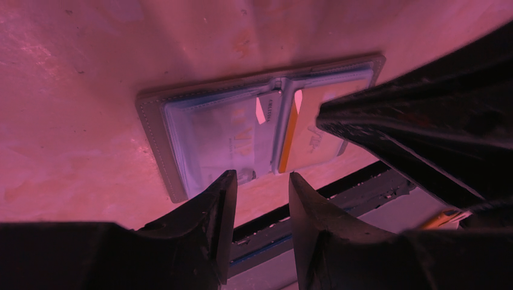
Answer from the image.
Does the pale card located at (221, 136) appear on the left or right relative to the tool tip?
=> Relative to my fingers, the pale card located at (221, 136) is on my left.
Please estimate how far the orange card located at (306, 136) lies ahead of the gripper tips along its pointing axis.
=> Along the tool axis, the orange card located at (306, 136) sits beyond the tool tip by 4.7 cm.
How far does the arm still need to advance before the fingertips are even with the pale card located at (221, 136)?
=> In the gripper's forward direction, the gap from the tips to the pale card located at (221, 136) measures 2.7 cm.
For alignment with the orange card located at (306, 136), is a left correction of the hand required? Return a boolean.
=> False
